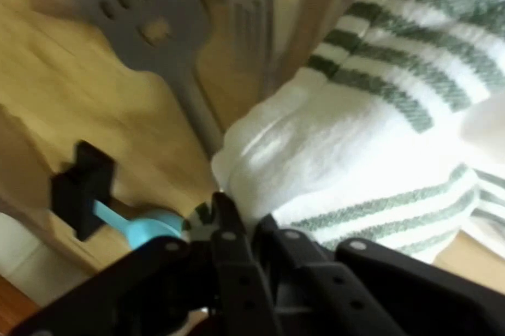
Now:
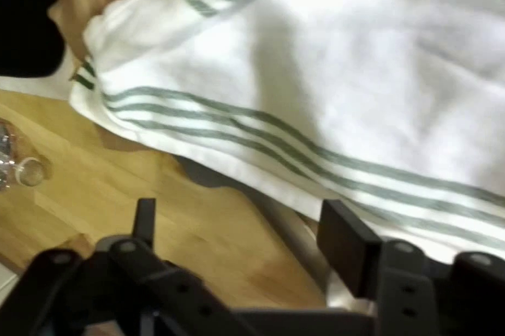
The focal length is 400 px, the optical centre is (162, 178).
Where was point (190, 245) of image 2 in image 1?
[107, 126]
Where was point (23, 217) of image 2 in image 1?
out of view
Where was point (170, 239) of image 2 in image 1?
[88, 119]
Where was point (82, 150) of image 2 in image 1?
[6, 9]
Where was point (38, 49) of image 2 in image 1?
out of view
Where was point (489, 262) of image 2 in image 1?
on the gripper
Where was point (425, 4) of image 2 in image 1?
out of view
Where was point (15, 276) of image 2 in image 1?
out of view
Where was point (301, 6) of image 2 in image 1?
out of view
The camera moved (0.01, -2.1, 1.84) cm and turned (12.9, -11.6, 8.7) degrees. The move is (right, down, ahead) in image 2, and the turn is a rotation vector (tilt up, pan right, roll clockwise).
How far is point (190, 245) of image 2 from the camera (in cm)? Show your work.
Match in image 1: (107, 126)
Lens distortion: small
With the camera's turn undone = (107, 126) rotated by (-12.9, 11.6, -8.7) degrees = (188, 219)
Shift in y = 219 - 245 = -26 px
Pixels from centre = 219 - 178 = 41 px
Depth = (focal length · move down - pixels from centre · move ahead) / shift = (400 · (-2.1) - 41 · 1.84) / (-26) = (-840 - 75.44) / (-26) = -915.44 / (-26) = 35.2 cm
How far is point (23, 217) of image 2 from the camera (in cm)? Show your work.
Match in image 1: out of view, so can't triangulate
Estimated depth ≈ 50.4 cm
